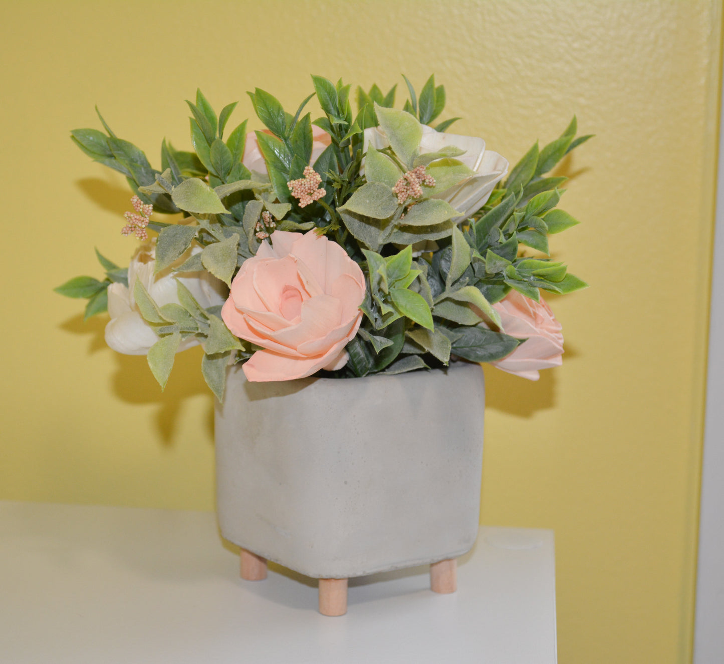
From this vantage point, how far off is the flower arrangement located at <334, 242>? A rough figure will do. Approximately 47cm.
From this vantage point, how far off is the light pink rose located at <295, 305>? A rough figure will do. Approximately 47cm.
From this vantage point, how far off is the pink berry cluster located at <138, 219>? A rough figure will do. Approximately 49cm.
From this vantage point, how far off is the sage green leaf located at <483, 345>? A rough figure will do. Approximately 52cm.
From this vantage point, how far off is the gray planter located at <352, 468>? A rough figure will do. Approximately 50cm.
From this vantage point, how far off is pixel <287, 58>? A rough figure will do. Approximately 67cm.
